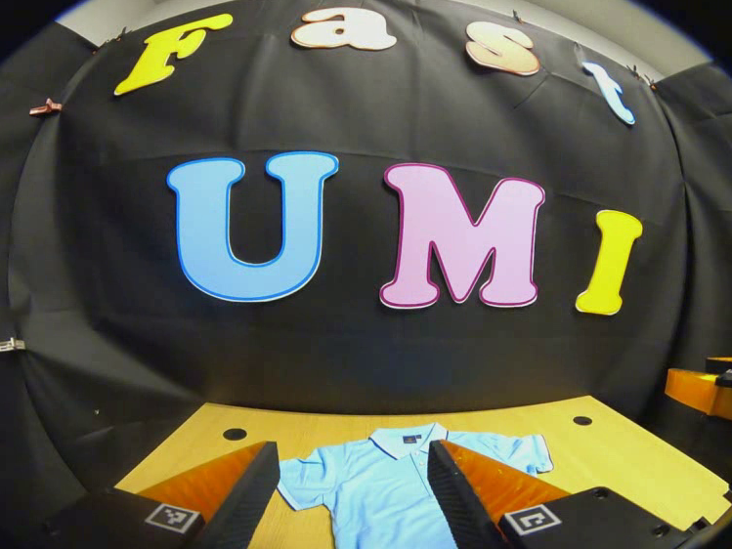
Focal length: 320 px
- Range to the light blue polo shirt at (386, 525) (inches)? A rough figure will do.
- 12 in
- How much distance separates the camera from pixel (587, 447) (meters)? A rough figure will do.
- 0.44 m
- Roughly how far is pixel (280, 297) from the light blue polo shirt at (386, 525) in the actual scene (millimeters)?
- 475 mm
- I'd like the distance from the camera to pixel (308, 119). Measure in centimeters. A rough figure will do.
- 55 cm
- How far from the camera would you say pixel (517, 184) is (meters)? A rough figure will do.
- 0.59 m
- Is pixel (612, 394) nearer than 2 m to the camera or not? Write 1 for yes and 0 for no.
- 1
